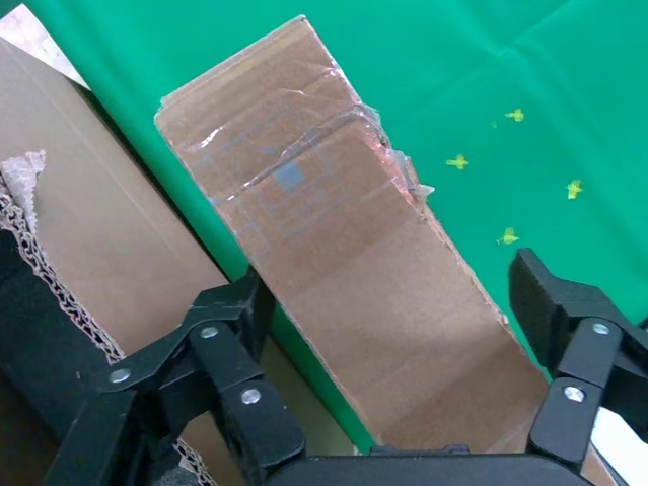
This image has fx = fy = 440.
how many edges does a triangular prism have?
9 edges
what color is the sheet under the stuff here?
It's a bright green sheet.
Q: distance between the point at [105, 448] and the box seen at [340, 223]? Report lengths in metres. Answer in a sentence.
Going straight from the point at [105, 448] to the box seen at [340, 223] covers 0.074 metres.
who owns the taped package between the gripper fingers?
The photo doesn't show who owns it, so I can't tell.
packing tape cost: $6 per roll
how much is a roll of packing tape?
A roll of packing tape costs $6.
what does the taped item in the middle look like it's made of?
It looks like brown cardboard.
